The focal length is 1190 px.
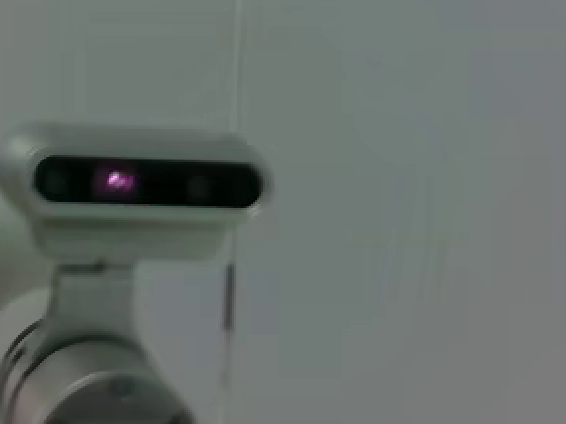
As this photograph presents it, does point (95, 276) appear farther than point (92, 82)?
No

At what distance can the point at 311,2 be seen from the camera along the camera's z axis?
0.78 meters

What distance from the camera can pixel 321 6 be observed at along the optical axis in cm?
77.7

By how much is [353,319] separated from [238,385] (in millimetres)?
87

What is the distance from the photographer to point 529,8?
2.620 feet

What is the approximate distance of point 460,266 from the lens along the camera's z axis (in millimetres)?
811

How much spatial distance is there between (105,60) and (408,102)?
20.1 cm

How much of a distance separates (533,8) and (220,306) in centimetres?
28.5

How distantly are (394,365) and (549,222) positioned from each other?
141 mm

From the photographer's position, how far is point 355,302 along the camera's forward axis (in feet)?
2.63

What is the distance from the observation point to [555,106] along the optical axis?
2.652 feet

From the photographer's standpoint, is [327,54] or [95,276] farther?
[327,54]

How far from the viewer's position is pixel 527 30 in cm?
80.0

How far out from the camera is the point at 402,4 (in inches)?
30.92

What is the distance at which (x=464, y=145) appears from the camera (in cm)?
80.2

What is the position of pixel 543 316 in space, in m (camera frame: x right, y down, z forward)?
(0.175, 0.069, 0.823)

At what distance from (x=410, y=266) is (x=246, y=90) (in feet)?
0.53

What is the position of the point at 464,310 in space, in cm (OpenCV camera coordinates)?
(12.1, 6.5, 81.4)

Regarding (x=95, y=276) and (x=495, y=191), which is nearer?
(x=95, y=276)

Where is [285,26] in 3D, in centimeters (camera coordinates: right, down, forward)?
(0.2, -12.1, 77.5)

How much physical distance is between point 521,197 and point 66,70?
1.027 feet
